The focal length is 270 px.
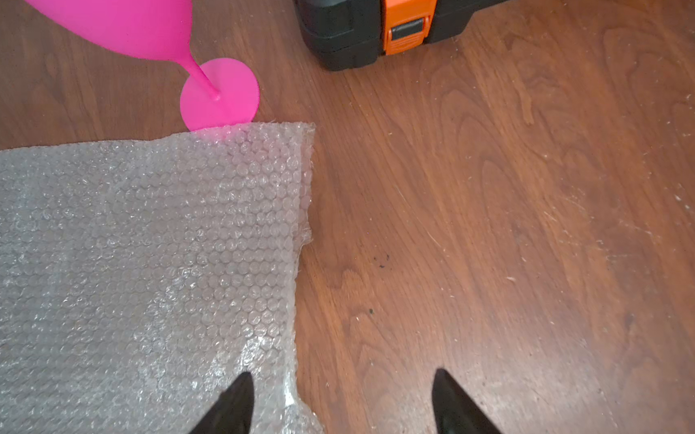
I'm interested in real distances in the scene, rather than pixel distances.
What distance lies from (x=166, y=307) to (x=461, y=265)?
23.8 cm

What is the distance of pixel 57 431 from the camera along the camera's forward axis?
0.215m

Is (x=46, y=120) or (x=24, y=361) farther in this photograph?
(x=46, y=120)

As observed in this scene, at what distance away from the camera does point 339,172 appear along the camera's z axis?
0.228 m

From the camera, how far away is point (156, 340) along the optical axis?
218mm

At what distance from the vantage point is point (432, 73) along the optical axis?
0.232 meters

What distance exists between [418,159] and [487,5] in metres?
0.110

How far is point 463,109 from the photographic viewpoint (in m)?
0.225

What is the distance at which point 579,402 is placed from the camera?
0.188m

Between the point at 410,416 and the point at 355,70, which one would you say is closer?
the point at 410,416

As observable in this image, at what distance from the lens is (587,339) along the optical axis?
193mm

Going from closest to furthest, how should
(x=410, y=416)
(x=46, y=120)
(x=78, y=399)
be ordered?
(x=410, y=416)
(x=78, y=399)
(x=46, y=120)

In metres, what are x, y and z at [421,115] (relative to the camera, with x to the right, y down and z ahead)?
(0.061, -0.078, 0.228)

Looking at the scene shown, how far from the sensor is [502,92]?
22.4 centimetres

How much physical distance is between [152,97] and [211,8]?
3.82 inches

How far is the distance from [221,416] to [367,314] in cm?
14.8

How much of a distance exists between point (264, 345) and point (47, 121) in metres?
0.297

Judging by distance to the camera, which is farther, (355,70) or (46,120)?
(46,120)

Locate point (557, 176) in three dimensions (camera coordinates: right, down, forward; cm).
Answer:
(16.1, -2.9, 21.0)

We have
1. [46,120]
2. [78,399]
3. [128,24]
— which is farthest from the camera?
[46,120]

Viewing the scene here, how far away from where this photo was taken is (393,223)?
217 mm

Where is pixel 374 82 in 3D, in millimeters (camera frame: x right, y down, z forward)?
(23, -107, 235)

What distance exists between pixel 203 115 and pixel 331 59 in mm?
125
